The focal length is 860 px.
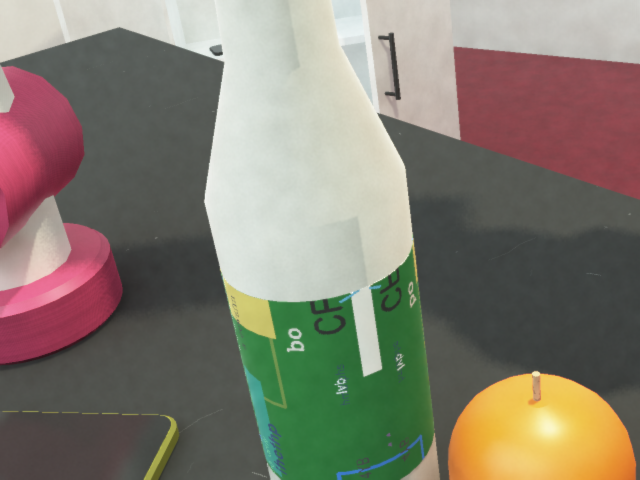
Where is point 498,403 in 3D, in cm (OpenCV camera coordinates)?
(5.8, 5.3, 28.2)

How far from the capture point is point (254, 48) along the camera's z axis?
222mm

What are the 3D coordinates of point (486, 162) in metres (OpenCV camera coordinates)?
(0.110, -0.051, 0.573)

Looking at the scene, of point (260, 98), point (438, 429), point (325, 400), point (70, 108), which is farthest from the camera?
point (70, 108)

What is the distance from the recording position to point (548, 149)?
259.0 cm

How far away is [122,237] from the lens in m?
0.556

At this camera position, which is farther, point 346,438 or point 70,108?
point 70,108

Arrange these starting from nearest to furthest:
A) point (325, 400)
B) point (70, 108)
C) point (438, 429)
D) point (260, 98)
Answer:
1. point (260, 98)
2. point (325, 400)
3. point (438, 429)
4. point (70, 108)

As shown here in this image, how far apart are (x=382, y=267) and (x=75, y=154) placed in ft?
0.882

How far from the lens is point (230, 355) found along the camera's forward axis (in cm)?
42.3

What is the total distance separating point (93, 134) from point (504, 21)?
2.918m

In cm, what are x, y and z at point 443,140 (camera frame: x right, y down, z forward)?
(8.8, -7.1, 61.5)

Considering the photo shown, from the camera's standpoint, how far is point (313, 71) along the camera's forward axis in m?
0.225

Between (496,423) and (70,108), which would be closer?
(496,423)

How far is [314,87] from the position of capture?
0.740ft

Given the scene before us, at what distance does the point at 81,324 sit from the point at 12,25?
2431 mm

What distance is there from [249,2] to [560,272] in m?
0.279

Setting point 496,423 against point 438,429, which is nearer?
point 496,423

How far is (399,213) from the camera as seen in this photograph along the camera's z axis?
24.5 centimetres

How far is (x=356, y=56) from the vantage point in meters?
2.162

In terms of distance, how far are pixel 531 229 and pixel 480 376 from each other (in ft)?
0.439

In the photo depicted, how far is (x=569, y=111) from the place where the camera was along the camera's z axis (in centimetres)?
282.1

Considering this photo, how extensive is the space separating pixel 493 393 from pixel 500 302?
0.474 ft
